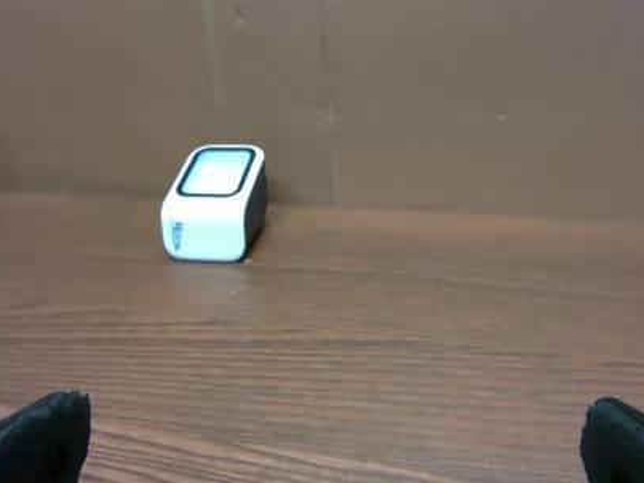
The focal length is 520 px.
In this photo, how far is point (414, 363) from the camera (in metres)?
0.38

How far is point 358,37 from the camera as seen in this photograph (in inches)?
21.99

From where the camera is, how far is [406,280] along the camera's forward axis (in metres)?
0.48

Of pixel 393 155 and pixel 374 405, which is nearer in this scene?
pixel 374 405

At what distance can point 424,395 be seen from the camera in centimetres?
34.8

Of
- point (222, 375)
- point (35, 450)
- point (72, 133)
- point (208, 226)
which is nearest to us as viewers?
point (35, 450)

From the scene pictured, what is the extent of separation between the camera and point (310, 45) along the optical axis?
0.58 meters

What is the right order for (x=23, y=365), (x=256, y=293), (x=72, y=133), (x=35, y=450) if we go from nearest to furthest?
(x=35, y=450) < (x=23, y=365) < (x=256, y=293) < (x=72, y=133)

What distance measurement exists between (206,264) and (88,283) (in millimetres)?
114

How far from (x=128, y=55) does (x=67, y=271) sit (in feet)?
0.92

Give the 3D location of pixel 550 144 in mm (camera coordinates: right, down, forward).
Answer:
(249, -105, 552)

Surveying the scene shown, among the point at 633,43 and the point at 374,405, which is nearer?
the point at 374,405

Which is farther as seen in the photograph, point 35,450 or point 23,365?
point 23,365

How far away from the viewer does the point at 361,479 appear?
0.966ft

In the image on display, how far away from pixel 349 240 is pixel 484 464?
303 mm

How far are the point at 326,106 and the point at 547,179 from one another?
0.26 meters

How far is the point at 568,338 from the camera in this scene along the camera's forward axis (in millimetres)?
391

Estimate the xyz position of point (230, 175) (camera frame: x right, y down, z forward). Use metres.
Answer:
(-0.095, -0.070, 0.548)

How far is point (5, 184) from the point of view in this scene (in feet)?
2.59

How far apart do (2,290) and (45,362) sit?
0.492ft

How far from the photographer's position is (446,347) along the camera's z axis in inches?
15.39

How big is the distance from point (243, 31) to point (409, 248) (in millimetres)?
311

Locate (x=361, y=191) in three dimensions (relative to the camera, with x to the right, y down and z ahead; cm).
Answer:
(5.0, -6.2, 63.5)
